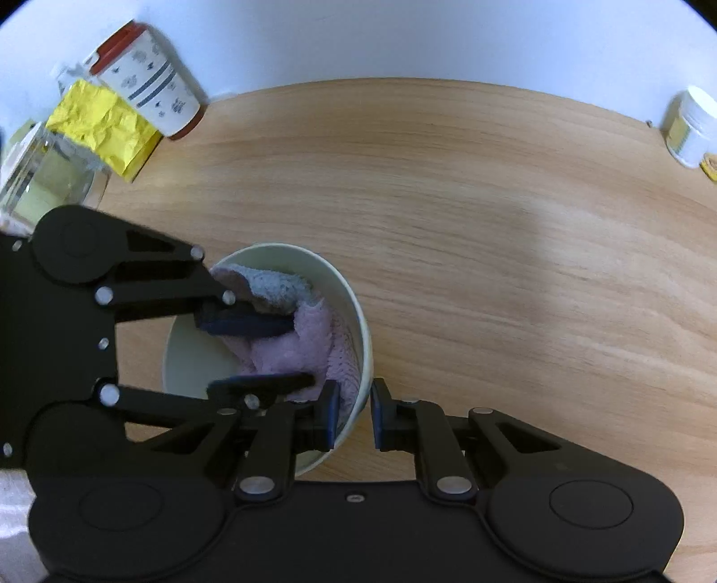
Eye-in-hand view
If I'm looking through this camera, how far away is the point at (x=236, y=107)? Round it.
34cm

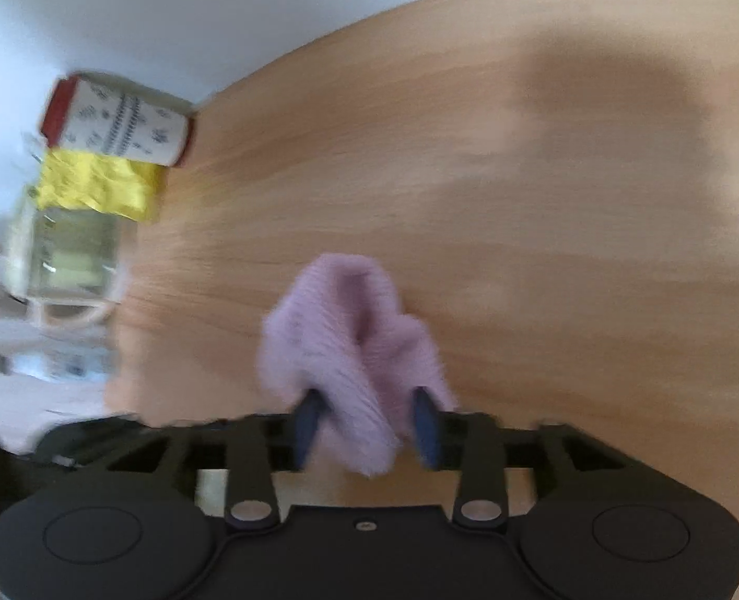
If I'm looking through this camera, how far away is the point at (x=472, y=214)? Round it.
19cm

